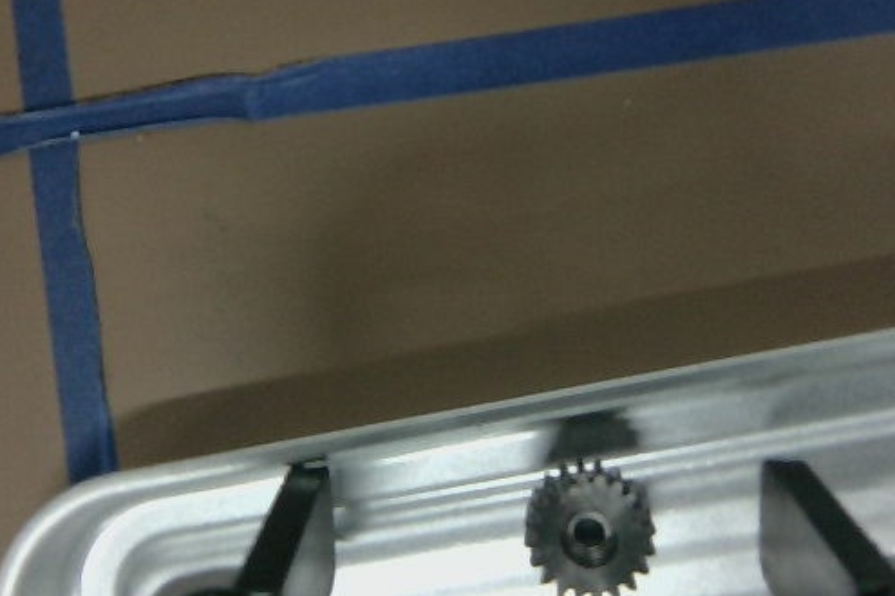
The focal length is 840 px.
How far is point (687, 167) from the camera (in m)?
0.15
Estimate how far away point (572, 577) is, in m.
0.14
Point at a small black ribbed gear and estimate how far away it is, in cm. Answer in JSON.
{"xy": [590, 531], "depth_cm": 14.0}
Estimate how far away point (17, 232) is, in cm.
16.1
